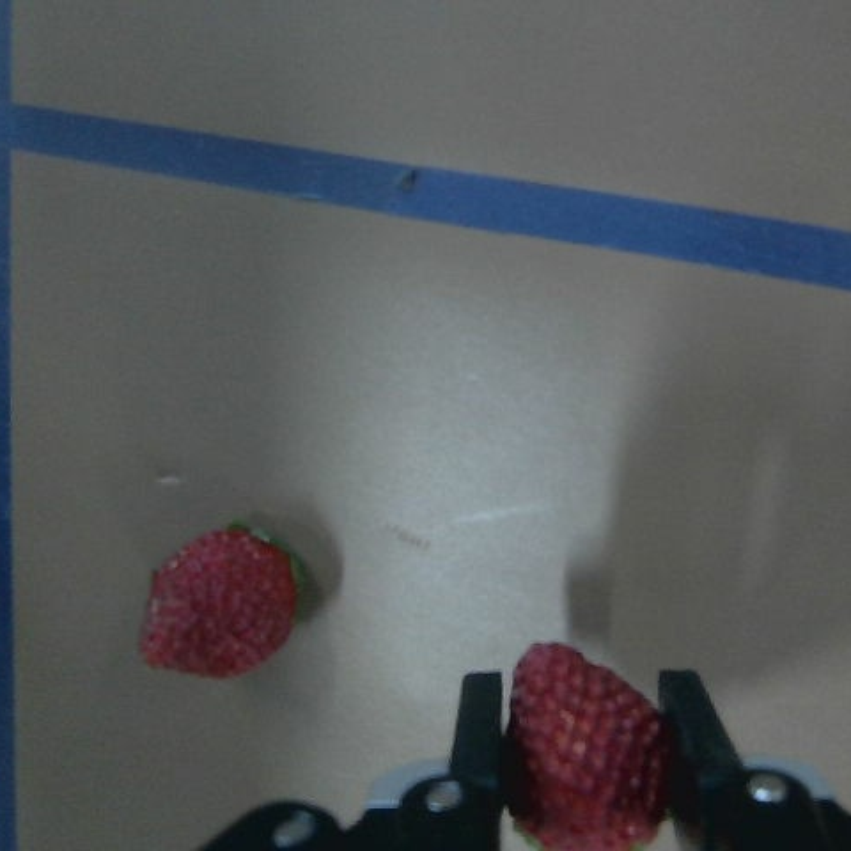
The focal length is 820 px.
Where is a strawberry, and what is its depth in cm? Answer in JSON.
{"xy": [587, 734], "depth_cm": 13.0}
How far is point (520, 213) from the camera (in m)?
0.156
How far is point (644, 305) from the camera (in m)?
0.154
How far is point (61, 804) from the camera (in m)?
0.222
